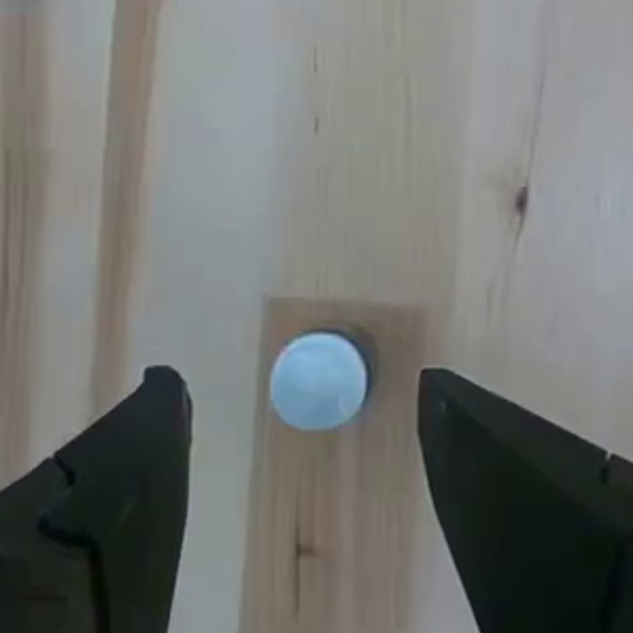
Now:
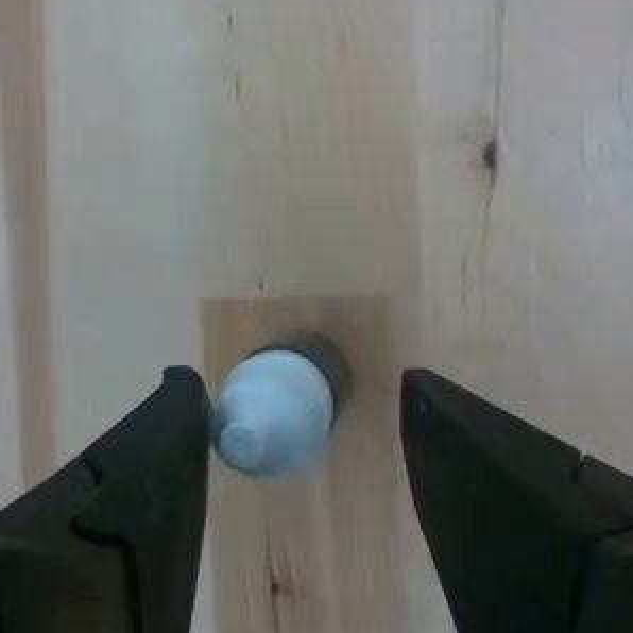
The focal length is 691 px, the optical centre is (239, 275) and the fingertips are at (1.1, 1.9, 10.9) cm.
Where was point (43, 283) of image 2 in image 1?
[125, 270]
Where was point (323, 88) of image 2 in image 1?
[388, 133]
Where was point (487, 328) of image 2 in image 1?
[505, 341]
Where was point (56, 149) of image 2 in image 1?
[152, 158]
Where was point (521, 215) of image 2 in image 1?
[542, 253]
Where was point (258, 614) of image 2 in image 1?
[281, 575]
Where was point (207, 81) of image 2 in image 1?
[290, 118]
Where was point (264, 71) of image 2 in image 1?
[340, 114]
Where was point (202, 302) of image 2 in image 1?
[265, 298]
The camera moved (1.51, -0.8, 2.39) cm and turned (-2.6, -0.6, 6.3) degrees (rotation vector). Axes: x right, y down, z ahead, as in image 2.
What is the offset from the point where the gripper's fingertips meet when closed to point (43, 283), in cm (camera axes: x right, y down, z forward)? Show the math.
Match in image 1: (125, 270)
Lens distortion: small
With the camera's turn undone = (125, 270) rotated by (2.6, 0.6, -6.3) degrees = (131, 251)
Shift in x = 131 - 43 = 88 px
Pixels from centre = 131 - 239 = -108 px
Depth = (focal length × move right - pixels from centre × move ahead) / shift = (691 × 1.51 - (-108) × 2.39) / 88 = (1043.41 - (-258.12)) / 88 = 1301.53 / 88 = 14.8 cm
Right of the camera = (x - centre x) × depth / focal length = (43 - 239) × 14.8 / 691 = -4.2 cm
Down from the camera = (y - centre y) × depth / focal length = (283 - 275) × 14.8 / 691 = 0.2 cm
From the fingertips = (right, down, depth) - fingertips = (-4.2, 0.2, 14.8) - (1.1, 1.9, 10.9) = (-5.3, -1.7, 3.9) cm
Between the fingers? no
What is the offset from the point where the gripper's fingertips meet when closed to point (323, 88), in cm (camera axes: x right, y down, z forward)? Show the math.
Match in image 1: (388, 133)
Lens distortion: small
With the camera's turn undone = (388, 133) rotated by (2.6, 0.6, -6.3) degrees = (379, 84)
Shift in x = 379 - 323 = 56 px
Pixels from centre = 379 - 239 = 140 px
Depth = (focal length × move right - pixels from centre × move ahead) / shift = (691 × 1.51 - 140 × 2.39) / 56 = (1043.41 - 334.6) / 56 = 708.81 / 56 = 12.7 cm
Right of the camera = (x - centre x) × depth / focal length = (323 - 239) × 12.7 / 691 = 1.5 cm
Down from the camera = (y - centre y) × depth / focal length = (88 - 275) × 12.7 / 691 = -3.4 cm
From the fingertips = (right, down, depth) - fingertips = (1.5, -3.4, 12.7) - (1.1, 1.9, 10.9) = (0.4, -5.3, 1.8) cm
Between the fingers? no
